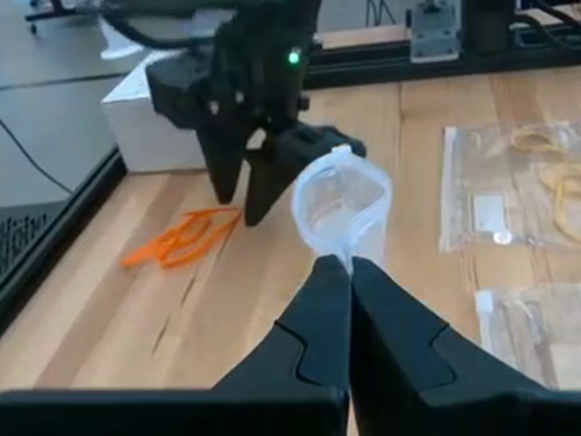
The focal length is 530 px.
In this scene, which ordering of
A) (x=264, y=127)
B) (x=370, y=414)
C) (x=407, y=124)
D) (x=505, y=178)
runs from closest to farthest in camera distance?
1. (x=370, y=414)
2. (x=264, y=127)
3. (x=505, y=178)
4. (x=407, y=124)

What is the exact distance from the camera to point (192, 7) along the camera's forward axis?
28.3 centimetres

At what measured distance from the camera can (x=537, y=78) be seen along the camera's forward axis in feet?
1.70

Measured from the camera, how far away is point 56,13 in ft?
12.10

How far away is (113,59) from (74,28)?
40.17 inches

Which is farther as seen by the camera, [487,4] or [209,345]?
[487,4]

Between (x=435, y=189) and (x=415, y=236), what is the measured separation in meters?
0.06

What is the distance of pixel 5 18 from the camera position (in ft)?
14.54

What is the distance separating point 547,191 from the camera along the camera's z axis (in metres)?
0.39

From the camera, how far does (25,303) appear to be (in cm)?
40.2

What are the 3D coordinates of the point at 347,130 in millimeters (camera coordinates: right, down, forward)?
(56, -85, 511)

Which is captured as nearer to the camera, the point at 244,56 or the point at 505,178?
the point at 244,56

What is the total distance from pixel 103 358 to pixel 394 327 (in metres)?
0.31

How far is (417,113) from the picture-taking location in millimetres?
511

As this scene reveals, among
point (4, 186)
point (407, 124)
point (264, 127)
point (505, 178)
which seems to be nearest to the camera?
point (264, 127)

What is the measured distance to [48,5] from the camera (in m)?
3.92

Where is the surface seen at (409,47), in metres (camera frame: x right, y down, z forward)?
(0.136, -0.195, 0.592)

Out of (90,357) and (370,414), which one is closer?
(370,414)

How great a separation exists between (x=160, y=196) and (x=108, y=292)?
11.8 centimetres

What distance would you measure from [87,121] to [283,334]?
8.691 feet

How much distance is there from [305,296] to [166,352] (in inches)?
10.84

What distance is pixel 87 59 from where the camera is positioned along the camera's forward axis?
325.2 centimetres

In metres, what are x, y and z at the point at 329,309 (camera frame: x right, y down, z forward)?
(0.006, 0.014, 0.080)
